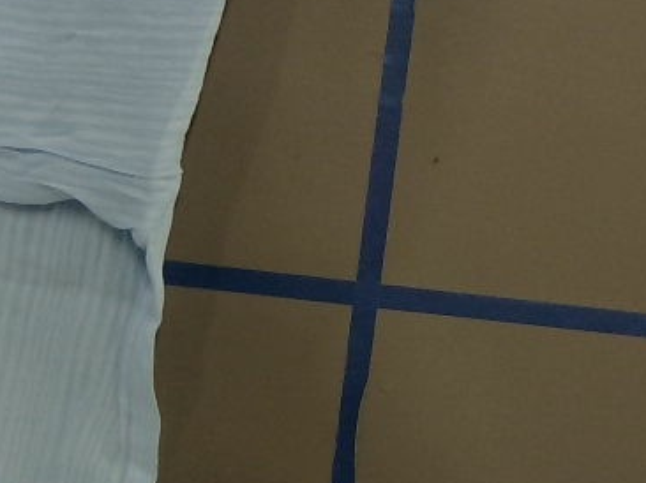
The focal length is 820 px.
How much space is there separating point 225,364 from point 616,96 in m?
0.190

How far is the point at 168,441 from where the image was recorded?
336 millimetres

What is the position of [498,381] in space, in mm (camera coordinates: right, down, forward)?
(71, 57, 332)

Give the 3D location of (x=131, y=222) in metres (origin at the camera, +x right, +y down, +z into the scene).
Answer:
(-0.071, -0.007, 0.309)

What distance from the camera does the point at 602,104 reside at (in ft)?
1.047

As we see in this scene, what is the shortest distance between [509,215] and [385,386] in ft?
0.278

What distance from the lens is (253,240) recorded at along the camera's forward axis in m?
0.326

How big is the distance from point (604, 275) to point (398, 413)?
0.328 feet

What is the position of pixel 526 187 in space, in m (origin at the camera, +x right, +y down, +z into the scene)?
(0.082, -0.022, 0.323)

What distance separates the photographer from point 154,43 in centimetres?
30.5

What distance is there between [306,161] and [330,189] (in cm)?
1.5

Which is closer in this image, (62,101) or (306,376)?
(62,101)

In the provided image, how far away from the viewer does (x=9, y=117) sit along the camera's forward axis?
316 mm

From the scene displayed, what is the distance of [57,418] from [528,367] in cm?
18.9

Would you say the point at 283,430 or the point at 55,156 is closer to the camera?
the point at 55,156

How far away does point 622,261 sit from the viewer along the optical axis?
0.326 metres

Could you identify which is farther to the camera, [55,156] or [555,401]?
[555,401]

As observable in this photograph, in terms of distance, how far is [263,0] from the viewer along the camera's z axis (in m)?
0.316

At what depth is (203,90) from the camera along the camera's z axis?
32.0 cm

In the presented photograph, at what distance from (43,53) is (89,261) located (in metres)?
0.082

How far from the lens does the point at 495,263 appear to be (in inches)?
12.85
